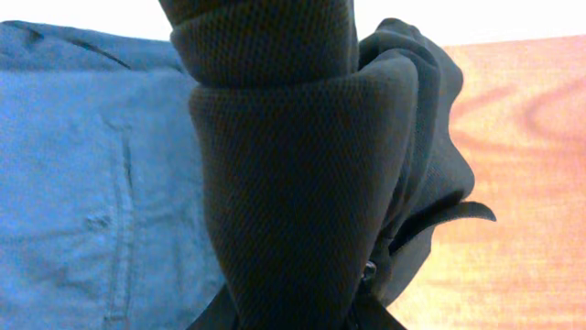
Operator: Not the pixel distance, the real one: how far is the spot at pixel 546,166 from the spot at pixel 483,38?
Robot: About 15.3 centimetres.
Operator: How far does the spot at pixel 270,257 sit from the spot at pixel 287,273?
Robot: About 0.5 centimetres.
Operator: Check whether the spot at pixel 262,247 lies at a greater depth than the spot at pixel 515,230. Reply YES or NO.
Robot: NO.
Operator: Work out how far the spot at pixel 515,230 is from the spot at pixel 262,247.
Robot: About 29.9 centimetres.
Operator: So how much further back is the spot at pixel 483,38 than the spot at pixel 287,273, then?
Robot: About 26.5 centimetres.
